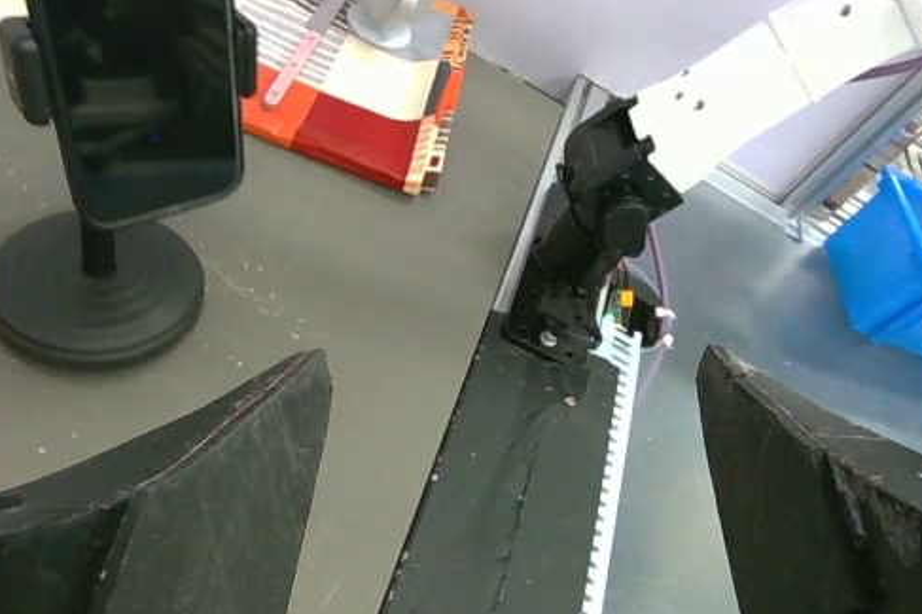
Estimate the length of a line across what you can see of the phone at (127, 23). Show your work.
Physical size ≈ 7.1 cm
Edge pixels: (38, 43), (232, 0)
Apparent size = √((232 − 38)² + (43 − 0)²) = 199 px
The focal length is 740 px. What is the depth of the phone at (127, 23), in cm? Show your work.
Distance from the camera = focal length × physical size / apparent size = 740 × 7.1 / 199 = 26.4 cm
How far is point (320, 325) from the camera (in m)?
0.490
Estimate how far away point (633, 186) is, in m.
0.513
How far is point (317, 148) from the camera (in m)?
0.574
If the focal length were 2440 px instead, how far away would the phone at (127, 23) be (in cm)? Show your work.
Distance from the camera = focal length × physical size / apparent size = 2440 × 7.1 / 199 = 87.1 cm
